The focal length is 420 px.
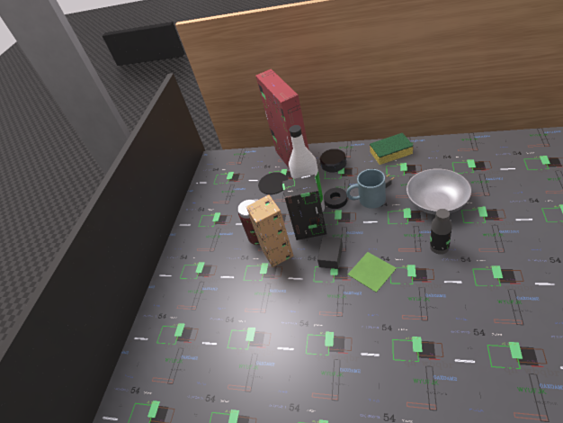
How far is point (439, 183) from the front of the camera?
1.239 meters

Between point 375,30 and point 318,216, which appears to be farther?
point 375,30

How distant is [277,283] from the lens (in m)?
1.133

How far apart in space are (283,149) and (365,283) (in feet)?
1.736

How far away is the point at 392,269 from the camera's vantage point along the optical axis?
3.577ft

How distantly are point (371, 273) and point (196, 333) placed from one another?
0.472 m

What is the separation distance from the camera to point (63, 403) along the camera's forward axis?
886 millimetres

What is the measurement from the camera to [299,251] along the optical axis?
3.900ft

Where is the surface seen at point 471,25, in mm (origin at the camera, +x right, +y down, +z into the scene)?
(587, -574, 1307)

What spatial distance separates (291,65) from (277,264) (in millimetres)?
739

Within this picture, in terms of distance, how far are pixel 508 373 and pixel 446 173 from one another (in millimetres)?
553

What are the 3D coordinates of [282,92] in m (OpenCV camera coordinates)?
(0.004, -0.338, 1.189)

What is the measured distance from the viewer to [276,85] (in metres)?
1.219

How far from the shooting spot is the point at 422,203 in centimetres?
121.2

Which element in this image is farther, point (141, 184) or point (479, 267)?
point (141, 184)

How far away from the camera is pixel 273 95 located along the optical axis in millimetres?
1194

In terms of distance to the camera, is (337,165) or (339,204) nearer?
(339,204)

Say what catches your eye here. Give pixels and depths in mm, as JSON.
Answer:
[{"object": "coaster", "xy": [272, 183], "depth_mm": 1395}, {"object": "can", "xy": [333, 160], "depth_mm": 1364}, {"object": "box", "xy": [270, 230], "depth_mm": 1075}]
